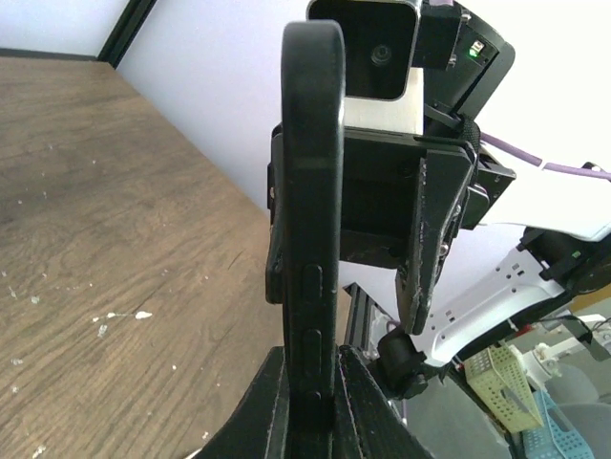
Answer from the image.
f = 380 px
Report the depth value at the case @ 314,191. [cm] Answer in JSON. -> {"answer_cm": 6.2}
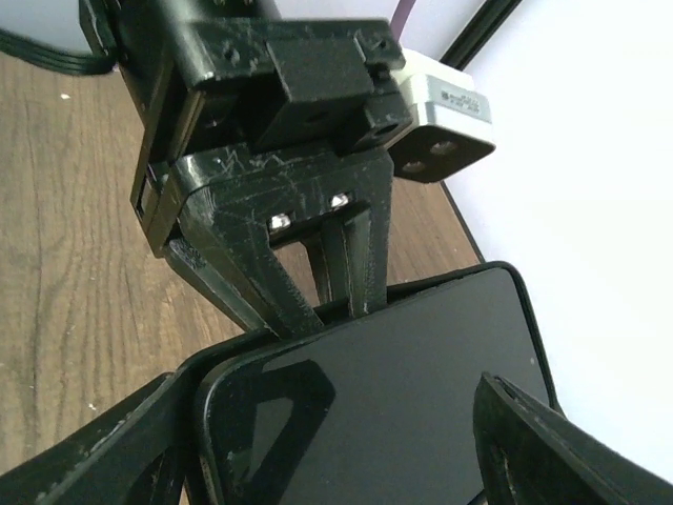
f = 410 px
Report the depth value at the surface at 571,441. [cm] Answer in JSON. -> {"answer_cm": 6.6}
